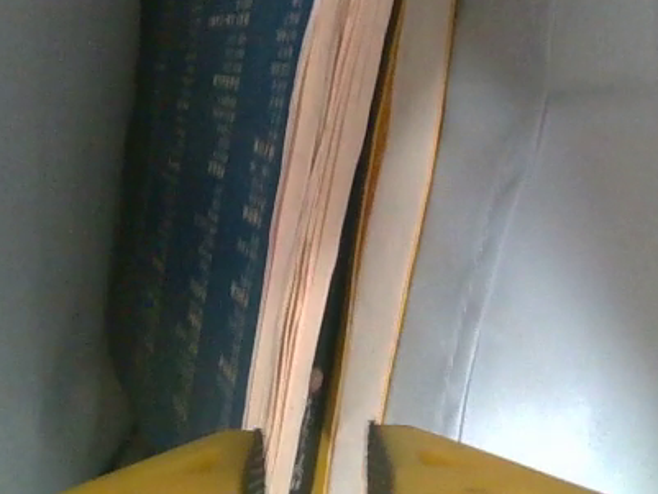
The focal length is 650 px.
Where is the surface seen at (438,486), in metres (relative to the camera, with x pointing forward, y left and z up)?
(0.073, -0.012, -0.026)

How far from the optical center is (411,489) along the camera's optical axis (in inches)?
2.83

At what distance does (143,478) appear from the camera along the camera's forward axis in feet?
0.244

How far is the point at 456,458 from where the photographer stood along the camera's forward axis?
0.260ft

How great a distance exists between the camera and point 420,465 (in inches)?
3.07

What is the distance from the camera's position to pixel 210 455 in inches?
3.17

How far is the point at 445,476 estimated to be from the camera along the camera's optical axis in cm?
7.5

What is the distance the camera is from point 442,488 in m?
0.072

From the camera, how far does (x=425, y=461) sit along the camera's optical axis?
0.258ft

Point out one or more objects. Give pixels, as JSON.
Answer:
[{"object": "blue-covered book", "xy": [271, 150]}]
